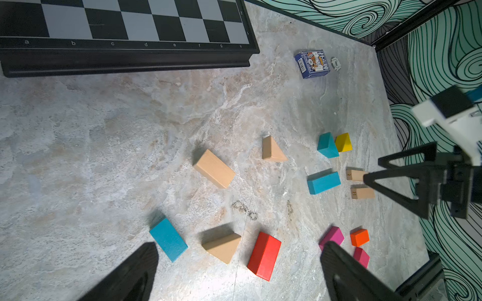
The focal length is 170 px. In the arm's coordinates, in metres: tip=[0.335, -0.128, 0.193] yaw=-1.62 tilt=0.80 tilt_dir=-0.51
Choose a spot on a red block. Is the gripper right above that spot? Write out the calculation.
Red block: pixel (263, 255)
Where the gripper would land: (188, 215)
Offset right in the image: about 0.115 m
Offset up in the image: about -0.059 m
Image right, in the arm's axes = (cos(yaw), sin(yaw)) = (cos(-1.62), sin(-1.62)) = (-0.049, -0.999)
Image up, in the arm's axes = (-sin(yaw), cos(yaw)) = (0.999, -0.049)
Move = offset right * image right + offset up * image up = 0.115 * (-0.049, -0.999) + (-0.059) * (0.999, -0.049) = (-0.065, -0.112) m
New position = tip + move = (0.335, -0.128) + (-0.065, -0.112) = (0.270, -0.240) m
Length of the move = sqrt((-0.065)^2 + (-0.112)^2) = 0.129 m
Lined up (within 0.02 m)? 0.129 >= 0.02, so no
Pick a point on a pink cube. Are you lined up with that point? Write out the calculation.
Pink cube: pixel (334, 235)
Where the gripper would land: (188, 215)
Offset right in the image: about 0.300 m
Offset up in the image: about -0.051 m
Image right, in the arm's axes = (cos(yaw), sin(yaw)) = (cos(-1.62), sin(-1.62)) = (-0.049, -0.999)
Image up, in the arm's axes = (-sin(yaw), cos(yaw)) = (0.999, -0.049)
Move = offset right * image right + offset up * image up = 0.300 * (-0.049, -0.999) + (-0.051) * (0.999, -0.049) = (-0.066, -0.297) m
New position = tip + move = (0.335, -0.128) + (-0.066, -0.297) = (0.269, -0.425) m
Length of the move = sqrt((-0.066)^2 + (-0.297)^2) = 0.304 m
Lined up (within 0.02 m)? 0.304 >= 0.02, so no
